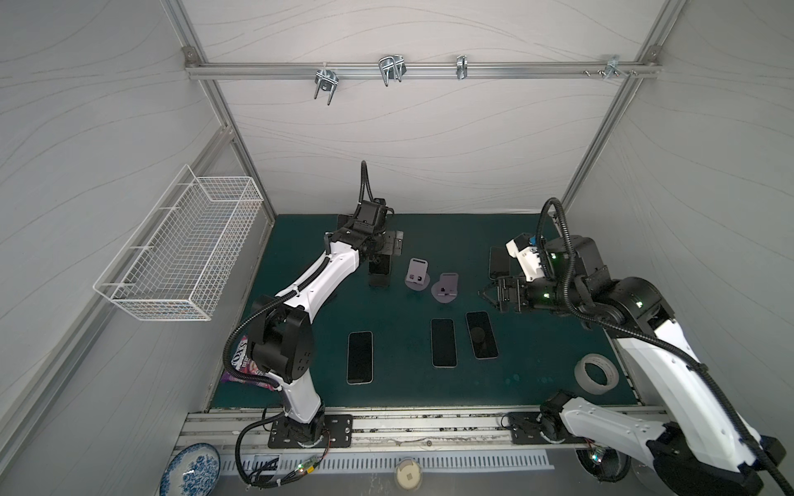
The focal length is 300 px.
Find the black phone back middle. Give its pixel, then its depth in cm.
(378, 266), 100.9 cm
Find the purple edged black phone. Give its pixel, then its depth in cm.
(482, 330), 95.0 cm
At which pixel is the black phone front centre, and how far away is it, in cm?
(360, 371), 84.6 cm
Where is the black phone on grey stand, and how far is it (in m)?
(443, 331), 0.935 m
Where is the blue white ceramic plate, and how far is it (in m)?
(195, 469), 0.689 m
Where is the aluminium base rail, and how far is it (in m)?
(434, 428), 0.769 m
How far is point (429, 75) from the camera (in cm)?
80.9
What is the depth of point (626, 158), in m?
0.92
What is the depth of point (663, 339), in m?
0.40
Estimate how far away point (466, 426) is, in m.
0.77
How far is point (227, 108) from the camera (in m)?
0.91
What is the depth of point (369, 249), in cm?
66.0
